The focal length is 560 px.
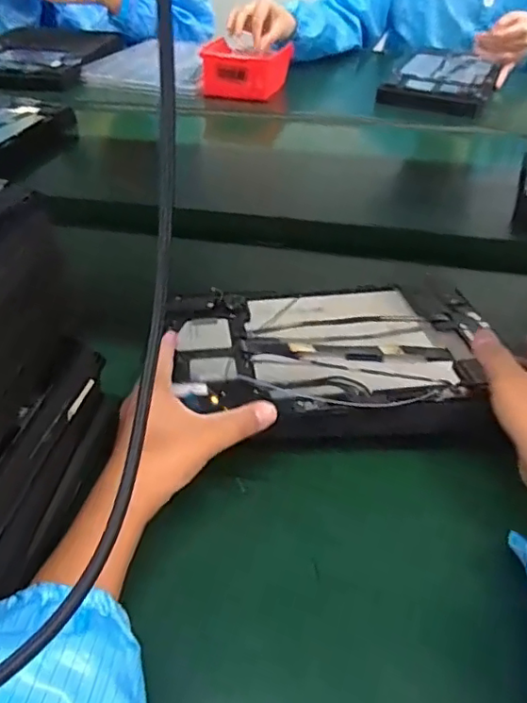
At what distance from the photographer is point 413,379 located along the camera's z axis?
1.273ft

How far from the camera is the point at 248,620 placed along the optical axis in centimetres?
30.1

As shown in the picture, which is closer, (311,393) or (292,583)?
(292,583)

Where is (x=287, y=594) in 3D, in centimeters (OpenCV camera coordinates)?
(1.2, 13.1, 31.3)

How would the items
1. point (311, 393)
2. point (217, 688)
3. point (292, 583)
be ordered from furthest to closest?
point (311, 393)
point (292, 583)
point (217, 688)

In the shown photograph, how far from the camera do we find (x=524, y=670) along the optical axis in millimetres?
274

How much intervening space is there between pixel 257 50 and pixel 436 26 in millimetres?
404

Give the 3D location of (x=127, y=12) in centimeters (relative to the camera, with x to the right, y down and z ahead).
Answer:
(-28.0, -69.1, 111.2)

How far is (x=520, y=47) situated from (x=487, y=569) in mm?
878

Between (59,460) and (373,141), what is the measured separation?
3.798 ft

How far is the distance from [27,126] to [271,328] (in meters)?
0.55

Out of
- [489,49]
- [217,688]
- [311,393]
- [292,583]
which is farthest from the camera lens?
[489,49]

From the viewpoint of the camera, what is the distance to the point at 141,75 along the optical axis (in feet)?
3.28

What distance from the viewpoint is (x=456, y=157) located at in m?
1.24

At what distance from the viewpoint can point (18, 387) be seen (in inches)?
11.17

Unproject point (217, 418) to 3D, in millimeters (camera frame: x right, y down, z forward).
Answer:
(-29, 40, 340)

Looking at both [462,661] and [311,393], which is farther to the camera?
[311,393]

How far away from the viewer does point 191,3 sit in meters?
1.17

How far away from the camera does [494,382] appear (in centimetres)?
34.7

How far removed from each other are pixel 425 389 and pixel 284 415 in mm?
95

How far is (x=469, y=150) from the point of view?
4.006 feet

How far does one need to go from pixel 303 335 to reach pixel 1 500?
24.0 cm
